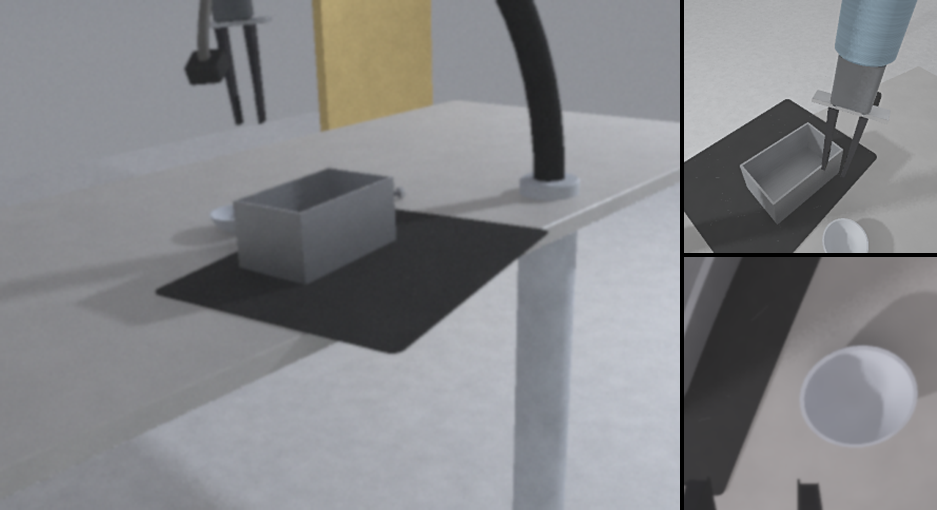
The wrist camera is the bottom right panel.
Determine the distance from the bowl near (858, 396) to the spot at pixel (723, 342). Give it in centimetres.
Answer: roughly 10.9 cm
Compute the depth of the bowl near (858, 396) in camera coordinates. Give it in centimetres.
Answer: The bowl near (858, 396) sits about 26.6 cm away.
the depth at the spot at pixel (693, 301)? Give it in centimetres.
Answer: Roughly 14.6 cm.
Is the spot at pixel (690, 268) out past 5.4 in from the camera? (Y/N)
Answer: Y.
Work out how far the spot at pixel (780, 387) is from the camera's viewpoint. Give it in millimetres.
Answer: 268 mm.
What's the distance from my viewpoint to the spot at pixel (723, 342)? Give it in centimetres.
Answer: Its depth is about 24.8 cm.
